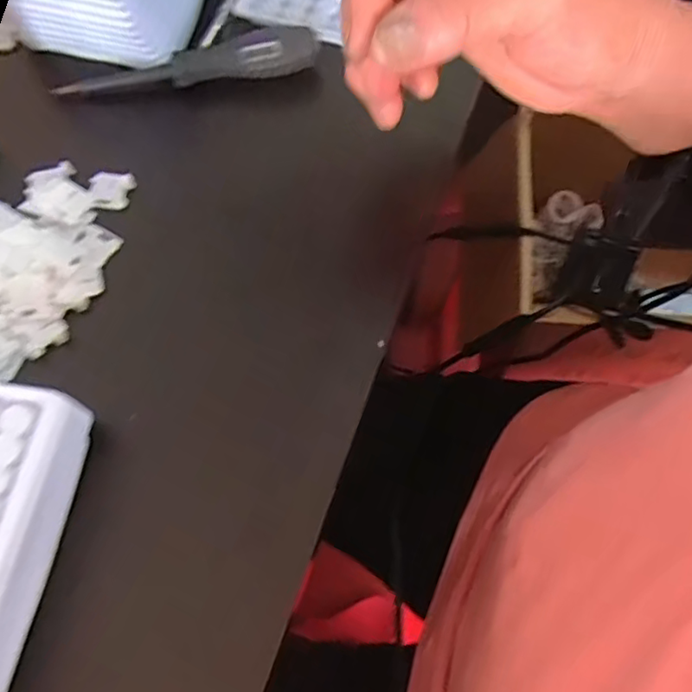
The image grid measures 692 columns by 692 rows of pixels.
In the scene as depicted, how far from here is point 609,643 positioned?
0.693ft

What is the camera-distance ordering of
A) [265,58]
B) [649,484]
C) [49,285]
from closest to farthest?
[649,484]
[49,285]
[265,58]

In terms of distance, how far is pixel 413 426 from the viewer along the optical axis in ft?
1.749

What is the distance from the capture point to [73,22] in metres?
0.322

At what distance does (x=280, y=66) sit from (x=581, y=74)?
162mm

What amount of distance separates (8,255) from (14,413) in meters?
0.091

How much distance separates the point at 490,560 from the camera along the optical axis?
1.064 feet

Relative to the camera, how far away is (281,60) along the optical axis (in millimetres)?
323

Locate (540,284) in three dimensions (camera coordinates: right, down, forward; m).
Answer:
(0.194, -0.062, 0.606)

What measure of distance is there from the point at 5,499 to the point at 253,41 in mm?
252

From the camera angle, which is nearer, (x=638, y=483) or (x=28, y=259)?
(x=638, y=483)

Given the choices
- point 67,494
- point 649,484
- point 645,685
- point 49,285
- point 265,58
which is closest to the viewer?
point 645,685

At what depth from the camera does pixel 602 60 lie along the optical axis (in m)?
0.223

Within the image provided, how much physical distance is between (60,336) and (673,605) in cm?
26.3

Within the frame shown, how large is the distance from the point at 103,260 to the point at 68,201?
0.037 m

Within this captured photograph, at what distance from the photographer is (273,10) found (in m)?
0.344

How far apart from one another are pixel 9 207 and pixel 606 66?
0.917 feet

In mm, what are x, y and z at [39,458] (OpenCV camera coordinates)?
(-117, 43, 231)

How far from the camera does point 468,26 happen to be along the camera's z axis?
0.205 metres

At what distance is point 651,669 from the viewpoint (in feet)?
0.626

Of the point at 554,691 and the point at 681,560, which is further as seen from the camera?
the point at 554,691

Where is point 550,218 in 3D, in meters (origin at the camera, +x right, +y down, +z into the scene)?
(0.212, -0.132, 0.628)

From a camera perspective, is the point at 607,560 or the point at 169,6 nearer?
the point at 607,560
